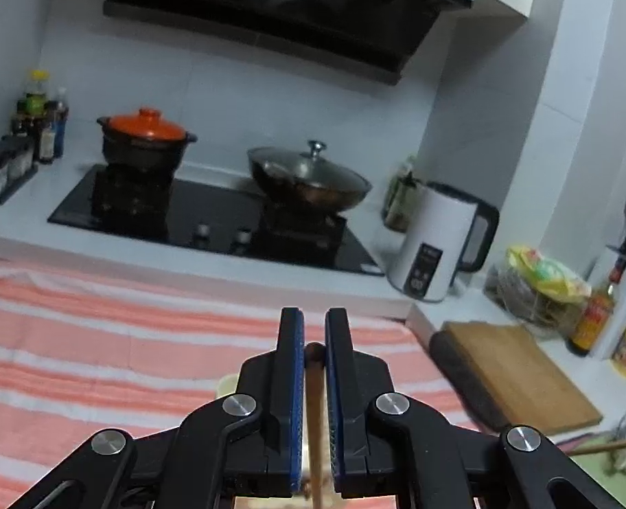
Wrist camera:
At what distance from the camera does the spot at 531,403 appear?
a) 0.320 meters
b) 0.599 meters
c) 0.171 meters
b) 0.599 meters
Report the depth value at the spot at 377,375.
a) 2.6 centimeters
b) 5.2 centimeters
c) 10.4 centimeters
c) 10.4 centimeters
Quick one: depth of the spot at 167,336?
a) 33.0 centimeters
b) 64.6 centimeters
b) 64.6 centimeters
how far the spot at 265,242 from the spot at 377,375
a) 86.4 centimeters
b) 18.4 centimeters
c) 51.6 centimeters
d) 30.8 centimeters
a) 86.4 centimeters
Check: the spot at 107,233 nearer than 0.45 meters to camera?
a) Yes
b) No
b) No
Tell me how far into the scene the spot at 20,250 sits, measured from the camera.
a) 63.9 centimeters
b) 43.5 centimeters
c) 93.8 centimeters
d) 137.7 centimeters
a) 63.9 centimeters
